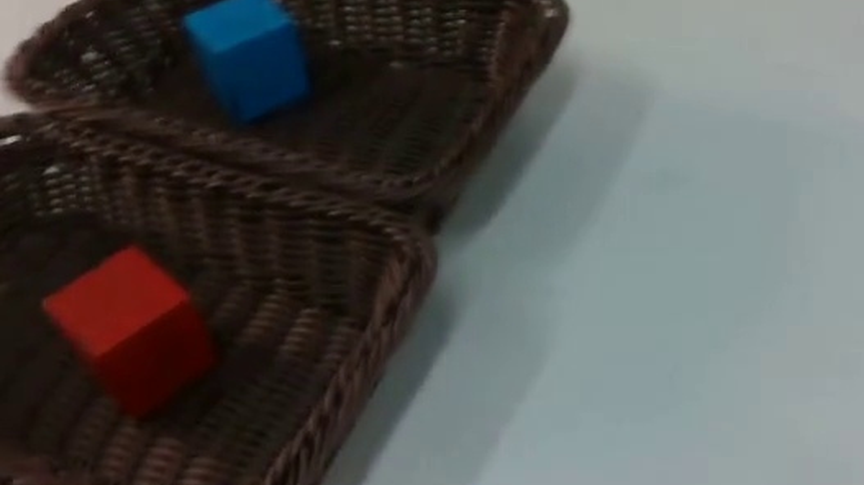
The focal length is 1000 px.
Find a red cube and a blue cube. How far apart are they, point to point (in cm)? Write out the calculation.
Red cube: pixel (128, 328), depth ≈ 44.1 cm
Blue cube: pixel (246, 54), depth ≈ 57.3 cm
Difference across the image ≈ 15.4 cm
Depth difference = 57.3 - 44.1 = 13.2 cm
Distance = √(difference across the image² + depth difference²) = √(15.4² + 13.2²) = 20.3 cm
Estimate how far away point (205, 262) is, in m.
0.531
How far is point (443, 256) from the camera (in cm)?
53.9
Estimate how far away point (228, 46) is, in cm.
56.5
